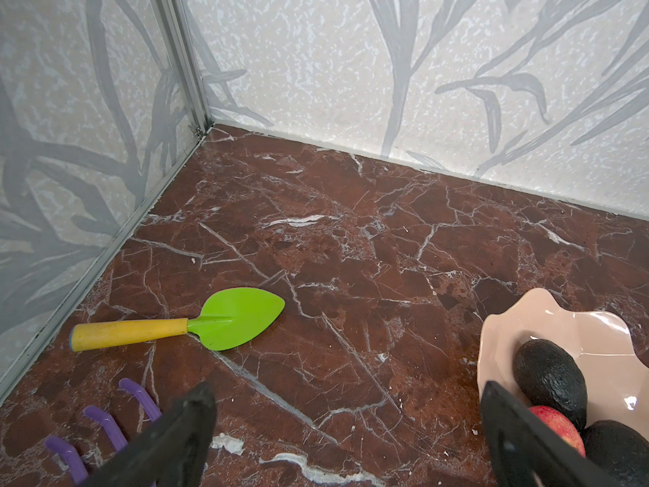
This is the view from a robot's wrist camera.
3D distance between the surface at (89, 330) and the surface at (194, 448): 29.0 cm
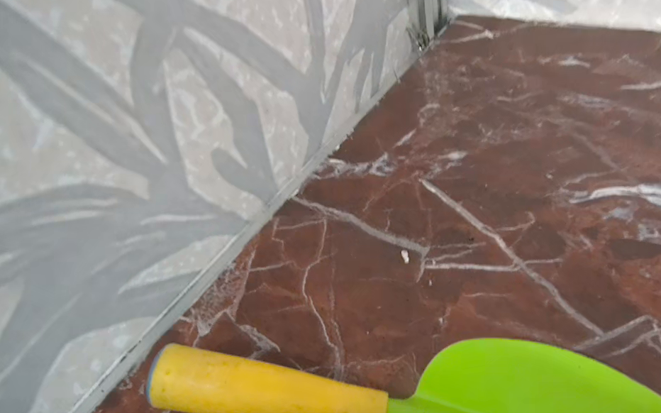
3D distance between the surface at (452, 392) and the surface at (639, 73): 28.2 cm
